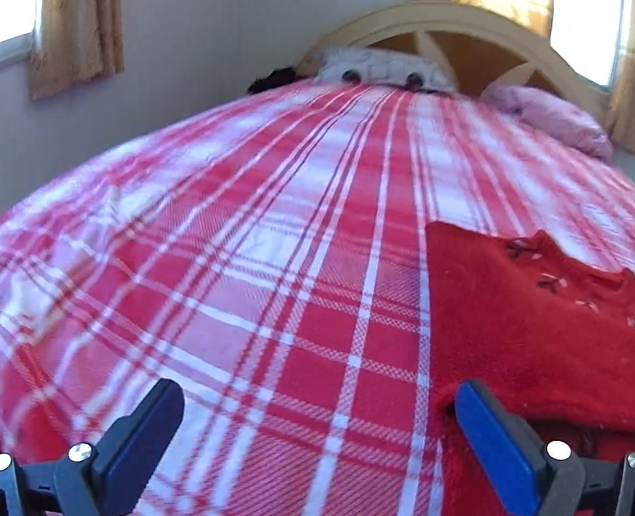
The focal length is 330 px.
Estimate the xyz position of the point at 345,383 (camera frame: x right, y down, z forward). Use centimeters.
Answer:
(1.5, 6.7, 16.7)

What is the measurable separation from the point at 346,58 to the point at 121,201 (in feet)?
4.055

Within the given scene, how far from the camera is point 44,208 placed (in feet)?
0.971

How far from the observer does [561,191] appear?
484mm

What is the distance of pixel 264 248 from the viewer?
10.21 inches

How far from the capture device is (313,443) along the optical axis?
138 millimetres

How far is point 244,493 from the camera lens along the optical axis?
11.5 centimetres

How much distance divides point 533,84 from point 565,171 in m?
1.132

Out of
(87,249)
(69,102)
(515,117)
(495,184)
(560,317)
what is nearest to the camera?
(560,317)

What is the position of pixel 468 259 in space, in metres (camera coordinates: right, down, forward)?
(0.108, 0.000, 0.218)

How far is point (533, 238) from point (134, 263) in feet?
1.232

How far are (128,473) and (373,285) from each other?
19.8cm

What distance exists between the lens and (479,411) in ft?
0.277

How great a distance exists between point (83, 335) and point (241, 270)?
4.90 inches

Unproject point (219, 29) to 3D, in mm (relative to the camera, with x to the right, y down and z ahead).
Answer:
(-575, -1392, 1558)

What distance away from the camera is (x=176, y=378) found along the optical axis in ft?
0.525

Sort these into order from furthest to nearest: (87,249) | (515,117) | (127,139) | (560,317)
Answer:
(127,139)
(515,117)
(87,249)
(560,317)

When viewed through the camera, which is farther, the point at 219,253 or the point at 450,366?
the point at 219,253

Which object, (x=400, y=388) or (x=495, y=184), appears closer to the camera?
(x=400, y=388)

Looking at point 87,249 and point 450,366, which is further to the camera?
point 87,249

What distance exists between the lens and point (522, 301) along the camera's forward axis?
6.98 inches

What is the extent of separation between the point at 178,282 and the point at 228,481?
14.4 cm

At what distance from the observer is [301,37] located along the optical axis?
1.595 meters
